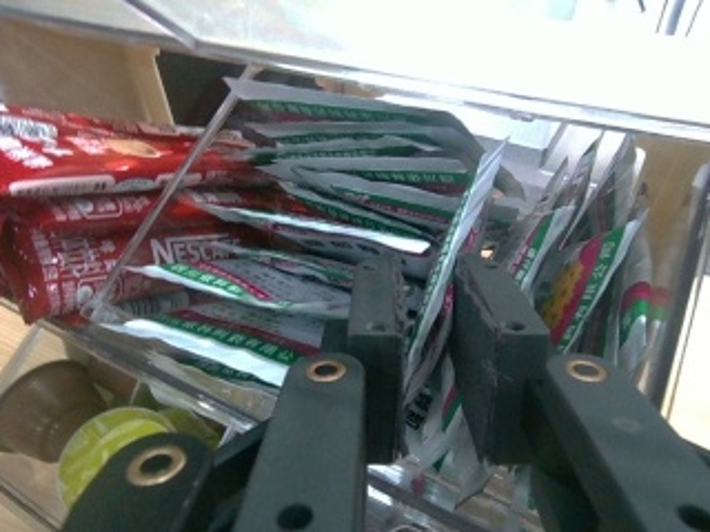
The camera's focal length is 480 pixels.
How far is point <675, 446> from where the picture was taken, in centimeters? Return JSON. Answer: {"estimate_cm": 5.4}
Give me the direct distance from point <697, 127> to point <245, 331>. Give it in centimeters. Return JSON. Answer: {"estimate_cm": 11.3}
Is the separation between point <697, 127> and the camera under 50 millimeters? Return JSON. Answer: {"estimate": false}
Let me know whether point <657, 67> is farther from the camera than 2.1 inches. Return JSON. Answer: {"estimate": true}
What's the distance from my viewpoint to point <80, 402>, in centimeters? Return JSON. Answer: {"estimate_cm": 25.7}
